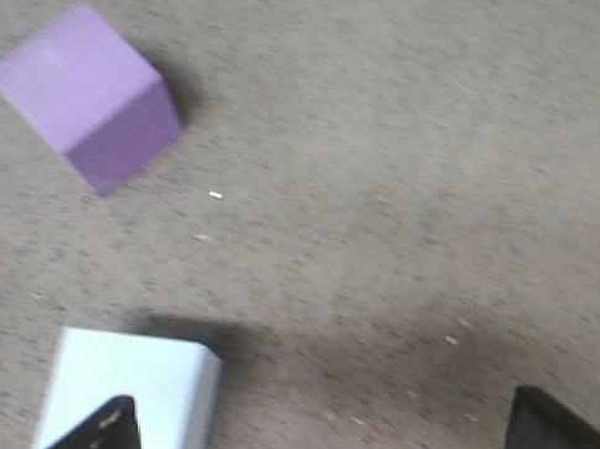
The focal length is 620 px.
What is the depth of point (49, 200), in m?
0.34
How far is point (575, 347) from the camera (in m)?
0.33
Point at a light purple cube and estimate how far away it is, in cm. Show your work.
Pixel: (75, 80)
Edge pixels: (45, 138), (138, 52)
Apparent size = √((138 - 45)² + (138 - 52)²) = 127 px
Actual size ≈ 6.1 cm
Distance = focal length · actual size / apparent size = 620 · 6.1 / 127 = 29.8 cm
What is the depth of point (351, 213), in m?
0.35
